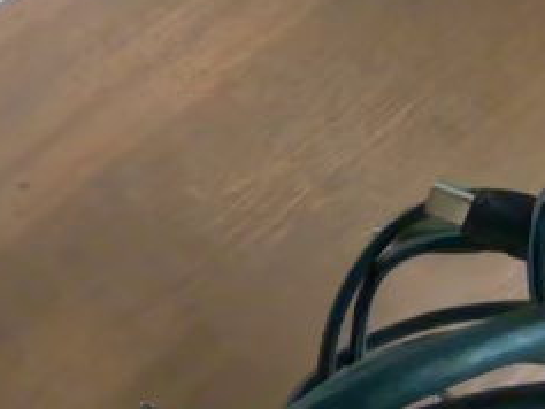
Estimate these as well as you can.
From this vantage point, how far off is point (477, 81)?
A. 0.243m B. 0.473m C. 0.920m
B
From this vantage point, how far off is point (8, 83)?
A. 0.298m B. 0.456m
B
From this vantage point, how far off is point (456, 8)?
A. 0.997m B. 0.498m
B
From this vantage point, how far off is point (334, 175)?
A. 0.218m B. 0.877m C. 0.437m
C
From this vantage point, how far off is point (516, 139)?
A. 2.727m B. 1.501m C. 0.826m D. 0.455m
D
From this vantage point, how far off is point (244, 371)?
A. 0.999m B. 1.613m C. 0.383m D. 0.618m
C
